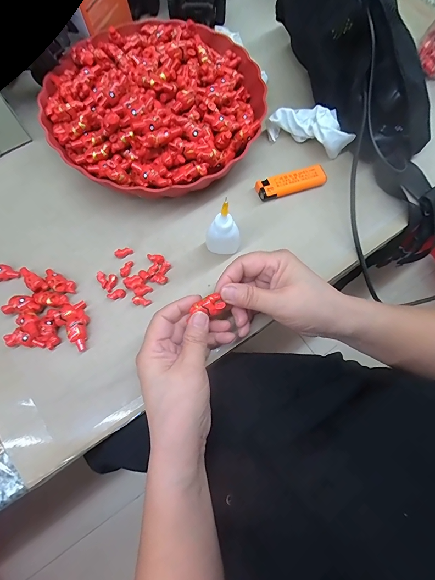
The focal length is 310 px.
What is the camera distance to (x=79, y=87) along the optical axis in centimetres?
33.6

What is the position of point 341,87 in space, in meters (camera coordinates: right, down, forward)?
(0.139, -0.227, 0.345)

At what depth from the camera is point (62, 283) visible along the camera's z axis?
0.308 m

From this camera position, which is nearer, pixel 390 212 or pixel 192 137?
pixel 192 137

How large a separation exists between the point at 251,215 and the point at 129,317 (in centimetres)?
17.0

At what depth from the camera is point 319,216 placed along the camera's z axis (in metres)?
0.346

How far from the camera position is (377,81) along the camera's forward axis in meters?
0.329

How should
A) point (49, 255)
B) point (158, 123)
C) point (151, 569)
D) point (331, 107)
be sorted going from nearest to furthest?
point (151, 569), point (158, 123), point (49, 255), point (331, 107)

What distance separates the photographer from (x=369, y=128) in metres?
0.339

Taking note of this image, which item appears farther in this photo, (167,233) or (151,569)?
(167,233)

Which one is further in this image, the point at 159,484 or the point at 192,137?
the point at 192,137

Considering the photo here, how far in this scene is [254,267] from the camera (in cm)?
27.2

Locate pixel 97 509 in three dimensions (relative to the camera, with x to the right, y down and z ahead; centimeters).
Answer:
(-40.6, 74.3, 104.0)

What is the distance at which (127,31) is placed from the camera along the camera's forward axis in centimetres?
38.0

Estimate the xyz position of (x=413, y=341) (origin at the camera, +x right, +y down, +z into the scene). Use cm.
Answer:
(18.0, 4.8, 28.2)

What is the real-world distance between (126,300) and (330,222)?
0.238m

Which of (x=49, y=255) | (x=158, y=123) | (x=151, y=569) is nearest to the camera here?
(x=151, y=569)

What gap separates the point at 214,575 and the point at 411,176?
434 millimetres

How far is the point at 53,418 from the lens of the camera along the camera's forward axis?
28.2 cm

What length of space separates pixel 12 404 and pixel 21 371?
2.9cm

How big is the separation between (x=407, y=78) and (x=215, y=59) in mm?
214

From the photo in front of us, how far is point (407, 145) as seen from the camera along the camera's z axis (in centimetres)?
35.2

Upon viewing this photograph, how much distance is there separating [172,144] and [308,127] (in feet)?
0.544
